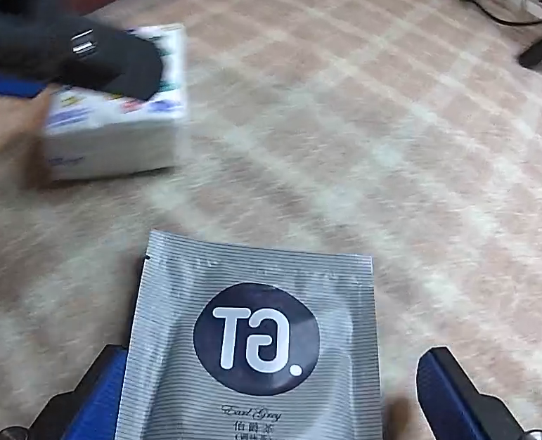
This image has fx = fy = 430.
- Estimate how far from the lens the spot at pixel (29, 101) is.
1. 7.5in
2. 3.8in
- 1
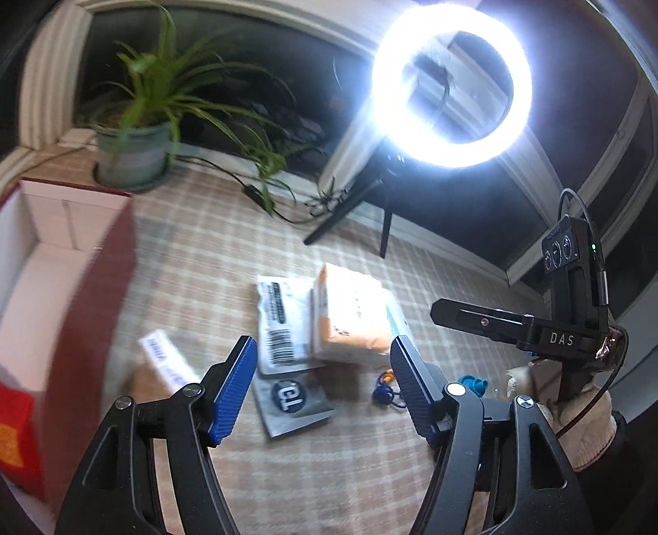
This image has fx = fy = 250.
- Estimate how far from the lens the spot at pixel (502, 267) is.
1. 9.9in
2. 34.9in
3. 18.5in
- 2
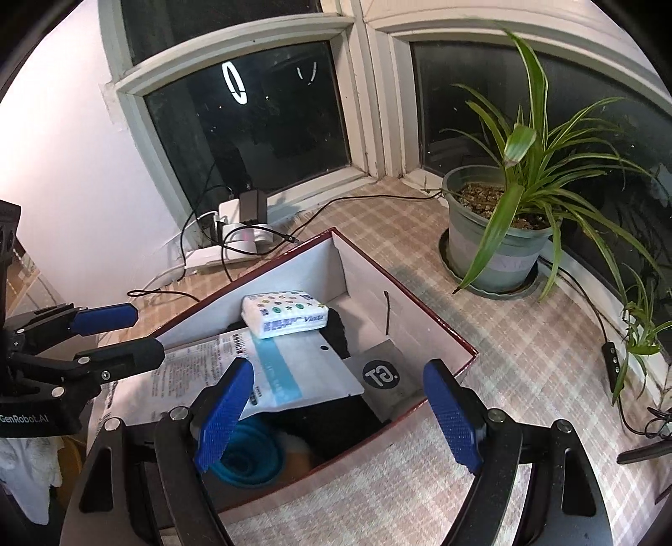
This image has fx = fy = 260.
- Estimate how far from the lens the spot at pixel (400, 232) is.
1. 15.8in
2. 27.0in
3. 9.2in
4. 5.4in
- 1
